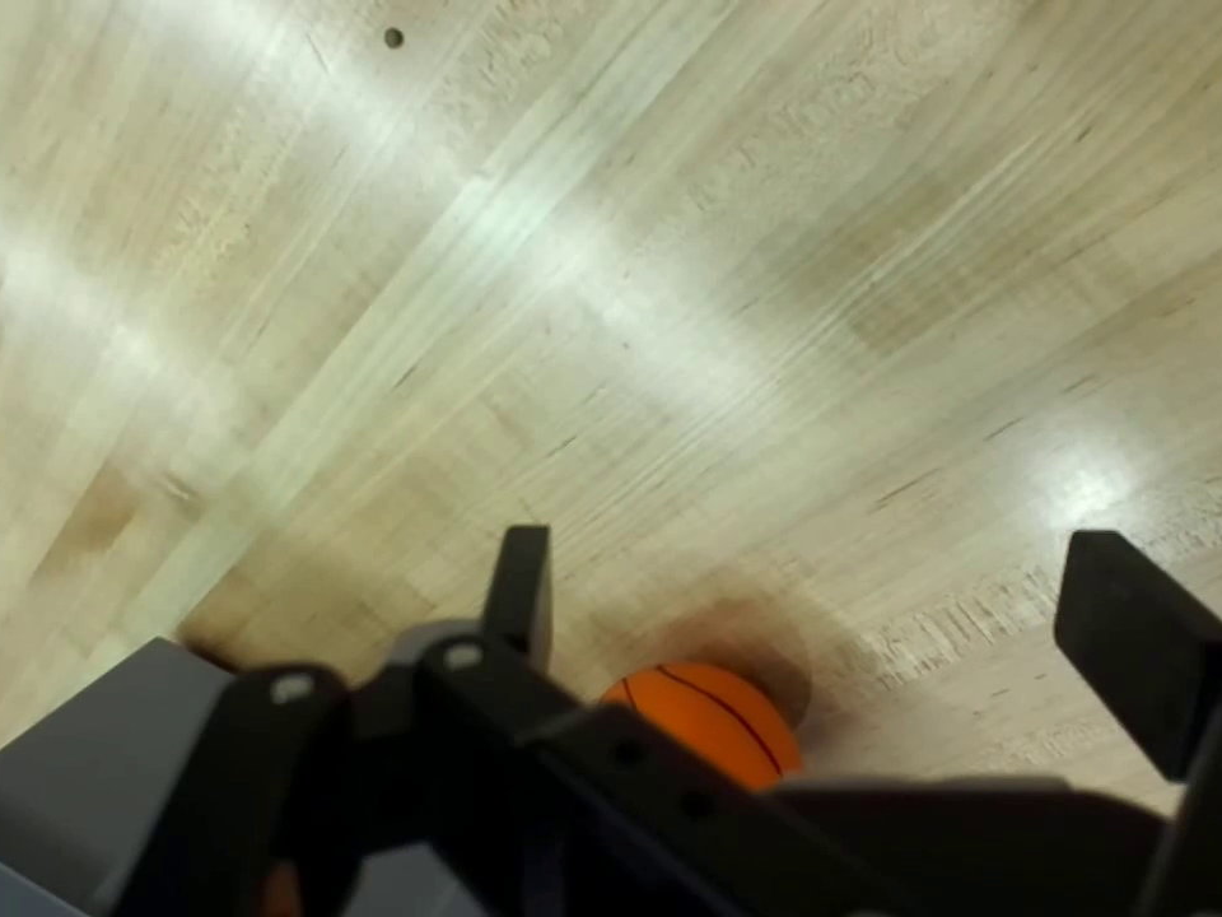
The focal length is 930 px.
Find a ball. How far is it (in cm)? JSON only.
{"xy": [708, 716], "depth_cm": 32.9}
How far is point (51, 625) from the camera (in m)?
0.536
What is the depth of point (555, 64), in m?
0.278
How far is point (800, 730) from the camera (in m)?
0.379
